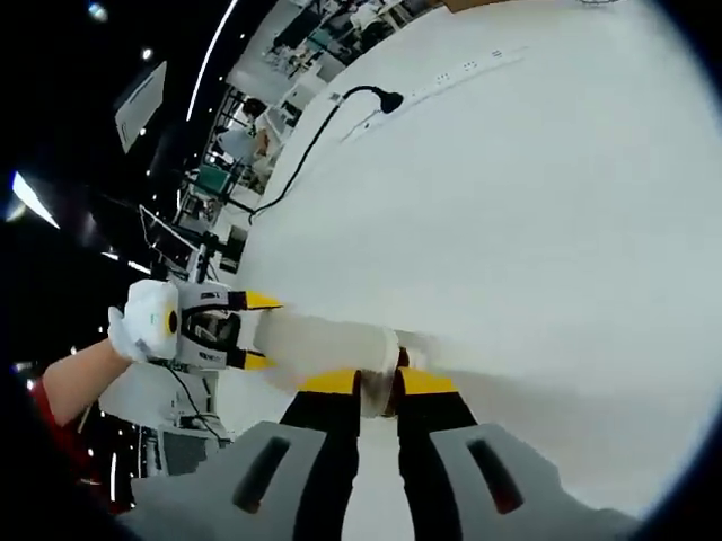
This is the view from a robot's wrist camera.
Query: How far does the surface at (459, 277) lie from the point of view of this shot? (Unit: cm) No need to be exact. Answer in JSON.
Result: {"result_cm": 15}
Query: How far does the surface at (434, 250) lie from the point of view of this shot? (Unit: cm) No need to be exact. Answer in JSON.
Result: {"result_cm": 18}
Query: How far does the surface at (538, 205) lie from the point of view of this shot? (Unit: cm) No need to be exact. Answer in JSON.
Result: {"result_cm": 13}
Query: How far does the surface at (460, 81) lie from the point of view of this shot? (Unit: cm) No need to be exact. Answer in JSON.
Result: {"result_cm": 21}
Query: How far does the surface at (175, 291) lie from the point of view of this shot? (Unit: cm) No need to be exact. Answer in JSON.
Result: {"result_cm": 17}
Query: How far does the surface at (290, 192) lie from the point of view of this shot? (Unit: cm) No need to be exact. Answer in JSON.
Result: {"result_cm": 47}
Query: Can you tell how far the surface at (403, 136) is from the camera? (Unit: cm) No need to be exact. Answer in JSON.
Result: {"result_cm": 25}
